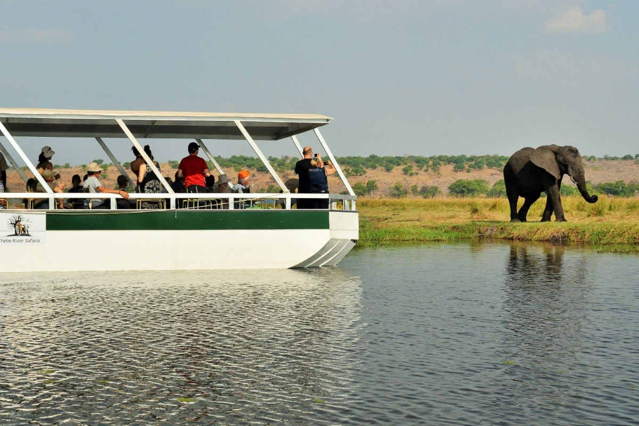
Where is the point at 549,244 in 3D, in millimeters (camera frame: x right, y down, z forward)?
(6696, 921, 26703)

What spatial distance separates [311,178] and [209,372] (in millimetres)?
9331

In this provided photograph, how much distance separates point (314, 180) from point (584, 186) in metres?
18.6

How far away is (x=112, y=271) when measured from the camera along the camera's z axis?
16.0 metres

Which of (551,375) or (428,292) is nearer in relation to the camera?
(551,375)

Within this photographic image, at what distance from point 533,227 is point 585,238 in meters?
2.20

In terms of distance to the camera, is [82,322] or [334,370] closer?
[334,370]

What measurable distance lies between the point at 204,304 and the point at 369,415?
5.79m

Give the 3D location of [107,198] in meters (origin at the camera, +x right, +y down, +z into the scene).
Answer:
(-3.79, -0.25, 16.45)

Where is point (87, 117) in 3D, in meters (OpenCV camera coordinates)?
(-4.10, -1.69, 16.25)

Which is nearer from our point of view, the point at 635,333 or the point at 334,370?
the point at 334,370

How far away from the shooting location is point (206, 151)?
1959cm

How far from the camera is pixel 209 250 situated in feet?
53.6

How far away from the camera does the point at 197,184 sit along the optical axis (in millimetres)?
17219

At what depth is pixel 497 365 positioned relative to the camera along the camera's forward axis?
329 inches

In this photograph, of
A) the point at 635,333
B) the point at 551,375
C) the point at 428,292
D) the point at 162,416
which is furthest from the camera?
the point at 428,292

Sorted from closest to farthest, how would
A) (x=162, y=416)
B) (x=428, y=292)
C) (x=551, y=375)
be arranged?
1. (x=162, y=416)
2. (x=551, y=375)
3. (x=428, y=292)

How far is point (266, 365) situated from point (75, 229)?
847 cm

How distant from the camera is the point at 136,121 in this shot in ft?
57.6

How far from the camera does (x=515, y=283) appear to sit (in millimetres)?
15273

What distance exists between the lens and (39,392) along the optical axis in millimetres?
7281

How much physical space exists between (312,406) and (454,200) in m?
46.4

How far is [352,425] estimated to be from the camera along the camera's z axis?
6.39 m
